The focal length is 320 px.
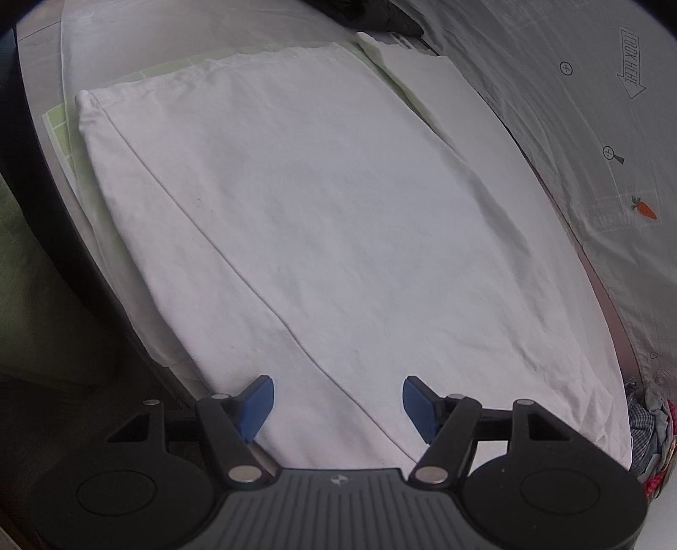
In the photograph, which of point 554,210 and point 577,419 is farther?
point 554,210

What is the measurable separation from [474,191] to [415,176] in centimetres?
9.3

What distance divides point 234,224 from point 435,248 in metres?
0.173

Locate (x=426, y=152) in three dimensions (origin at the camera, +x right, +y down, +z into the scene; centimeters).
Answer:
(10.2, -17.4, 31.9)

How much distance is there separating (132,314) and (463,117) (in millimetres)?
526

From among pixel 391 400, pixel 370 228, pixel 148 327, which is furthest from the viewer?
pixel 370 228

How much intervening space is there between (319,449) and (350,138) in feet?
0.837

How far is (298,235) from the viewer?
20.1 cm

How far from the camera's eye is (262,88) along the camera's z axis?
0.229m

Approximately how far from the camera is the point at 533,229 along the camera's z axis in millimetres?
426

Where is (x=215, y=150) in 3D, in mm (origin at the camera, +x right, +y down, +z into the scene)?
(-84, -108, 189)

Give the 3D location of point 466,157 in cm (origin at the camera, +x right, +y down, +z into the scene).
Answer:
(17.7, -20.3, 37.2)

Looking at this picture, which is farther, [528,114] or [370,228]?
[528,114]

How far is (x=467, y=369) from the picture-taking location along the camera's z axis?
247mm

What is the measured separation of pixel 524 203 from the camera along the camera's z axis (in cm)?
44.0

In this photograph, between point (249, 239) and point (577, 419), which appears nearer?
point (249, 239)

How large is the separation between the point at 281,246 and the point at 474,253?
0.671 feet

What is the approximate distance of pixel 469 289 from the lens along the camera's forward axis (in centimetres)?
27.7

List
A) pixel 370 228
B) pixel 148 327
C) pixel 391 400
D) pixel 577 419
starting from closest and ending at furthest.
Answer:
pixel 148 327 → pixel 391 400 → pixel 370 228 → pixel 577 419

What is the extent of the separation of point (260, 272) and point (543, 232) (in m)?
0.496

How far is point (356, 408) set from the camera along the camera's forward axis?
186mm

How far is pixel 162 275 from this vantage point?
0.148 metres

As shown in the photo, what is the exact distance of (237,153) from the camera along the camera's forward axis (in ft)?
0.644
